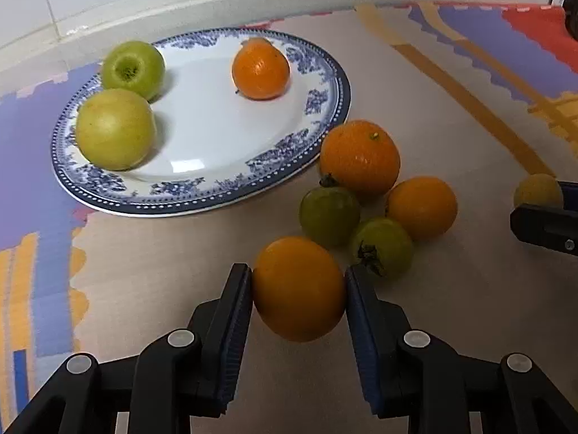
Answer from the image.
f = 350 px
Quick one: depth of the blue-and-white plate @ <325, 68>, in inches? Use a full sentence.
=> The camera sees the blue-and-white plate @ <325, 68> at a depth of 9.9 inches.
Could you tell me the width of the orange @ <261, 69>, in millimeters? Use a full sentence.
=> The true width of the orange @ <261, 69> is 43 millimeters.
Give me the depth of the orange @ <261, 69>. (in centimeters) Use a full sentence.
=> In camera coordinates, the orange @ <261, 69> has a depth of 21.9 centimeters.
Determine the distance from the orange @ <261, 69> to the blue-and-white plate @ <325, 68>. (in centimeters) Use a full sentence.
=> The actual distance between the orange @ <261, 69> and the blue-and-white plate @ <325, 68> is close to 5.7 centimeters.
